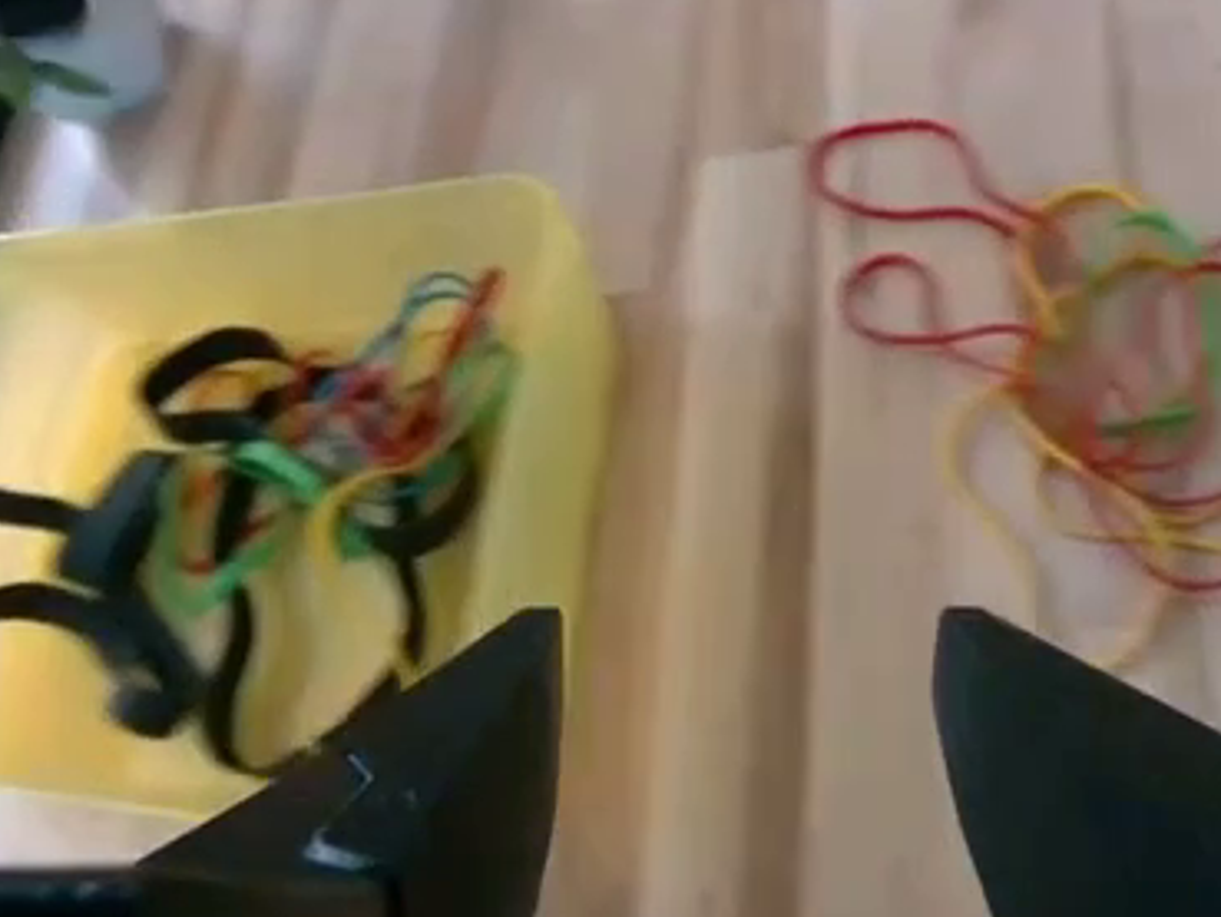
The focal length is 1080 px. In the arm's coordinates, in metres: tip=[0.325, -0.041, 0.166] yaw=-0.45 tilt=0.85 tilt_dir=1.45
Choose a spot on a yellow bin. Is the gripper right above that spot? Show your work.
Yellow bin: at (51, 309)
Where the gripper would land: (966, 850)
Error right in the picture: about -0.318 m
Error up in the picture: about 0.205 m
Picture right, in the arm's axes = (cos(yaw), sin(yaw)) = (cos(-0.45), sin(-0.45)) = (0.900, -0.435)
Picture up, in the arm's axes = (-sin(yaw), cos(yaw)) = (0.435, 0.900)
Move = error right * picture right + error up * picture up = -0.318 * (0.900, -0.435) + 0.205 * (0.435, 0.900) = (-0.197, 0.323) m
Target = tip + move = (0.325, -0.041) + (-0.197, 0.323) = (0.128, 0.282) m
Length of the move = sqrt((-0.197)^2 + 0.323^2) = 0.378 m
Lined up (within 0.02 m)? 0.378 >= 0.02, so no
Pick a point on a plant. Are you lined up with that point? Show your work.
Plant: at (8, 77)
Where the gripper would land: (966, 850)
Error right in the picture: about -0.324 m
Error up in the picture: about 0.290 m
Picture right, in the arm's axes = (cos(yaw), sin(yaw)) = (cos(-0.45), sin(-0.45)) = (0.900, -0.435)
Picture up, in the arm's axes = (-sin(yaw), cos(yaw)) = (0.435, 0.900)
Move = error right * picture right + error up * picture up = -0.324 * (0.900, -0.435) + 0.290 * (0.435, 0.900) = (-0.165, 0.402) m
Target = tip + move = (0.325, -0.041) + (-0.165, 0.402) = (0.160, 0.361) m
Length of the move = sqrt((-0.165)^2 + 0.402^2) = 0.435 m
Lined up (within 0.02 m)? 0.435 >= 0.02, so no
